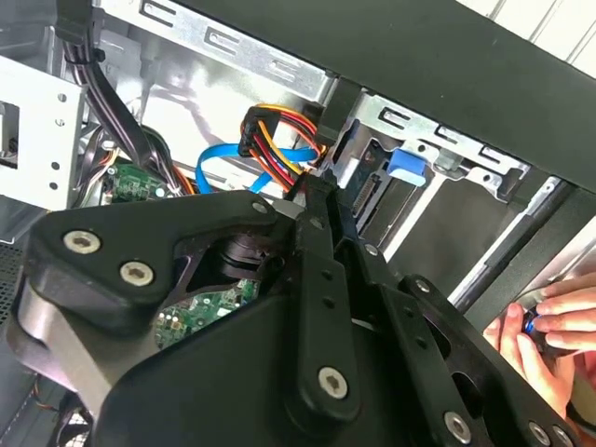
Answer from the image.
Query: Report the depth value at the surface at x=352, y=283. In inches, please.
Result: Looks like 4.6 inches.
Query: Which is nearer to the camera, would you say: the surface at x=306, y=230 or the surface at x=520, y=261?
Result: The surface at x=306, y=230 is nearer the lens.
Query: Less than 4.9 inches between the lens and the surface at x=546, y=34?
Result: no
